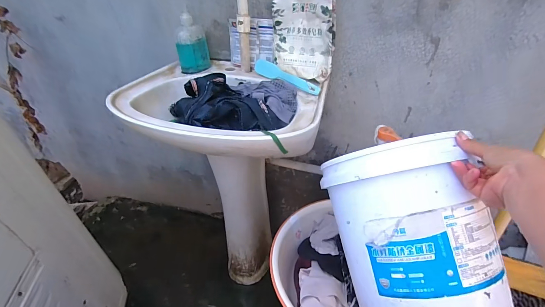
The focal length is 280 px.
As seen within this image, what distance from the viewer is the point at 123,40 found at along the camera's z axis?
0.88 m

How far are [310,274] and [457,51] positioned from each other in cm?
61.1

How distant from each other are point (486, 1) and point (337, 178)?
50.0 centimetres

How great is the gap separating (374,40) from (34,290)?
90.0 centimetres

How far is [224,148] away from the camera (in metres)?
0.52

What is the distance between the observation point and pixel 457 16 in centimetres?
60.5

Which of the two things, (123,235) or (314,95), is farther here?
(123,235)

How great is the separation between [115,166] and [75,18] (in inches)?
25.12

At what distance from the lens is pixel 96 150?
127.6cm

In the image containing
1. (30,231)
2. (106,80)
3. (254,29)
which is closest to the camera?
(30,231)

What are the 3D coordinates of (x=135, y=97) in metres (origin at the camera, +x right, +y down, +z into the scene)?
(-0.322, -0.132, 0.656)

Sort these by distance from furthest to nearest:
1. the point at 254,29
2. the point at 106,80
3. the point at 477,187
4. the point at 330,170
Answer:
1. the point at 106,80
2. the point at 254,29
3. the point at 330,170
4. the point at 477,187

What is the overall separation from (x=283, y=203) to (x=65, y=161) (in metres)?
1.16

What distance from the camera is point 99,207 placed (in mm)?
1444

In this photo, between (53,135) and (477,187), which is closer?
(477,187)

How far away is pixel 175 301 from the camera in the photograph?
3.385ft

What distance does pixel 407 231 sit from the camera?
0.39 meters

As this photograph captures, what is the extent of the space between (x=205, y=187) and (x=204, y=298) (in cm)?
42.5

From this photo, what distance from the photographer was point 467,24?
0.61 meters

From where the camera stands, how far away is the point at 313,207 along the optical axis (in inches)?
30.09

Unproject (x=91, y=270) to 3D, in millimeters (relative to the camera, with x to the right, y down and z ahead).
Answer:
(-471, 305, 726)

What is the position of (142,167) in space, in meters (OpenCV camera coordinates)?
(-0.577, 0.062, 1.234)

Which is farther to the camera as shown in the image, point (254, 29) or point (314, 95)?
point (254, 29)
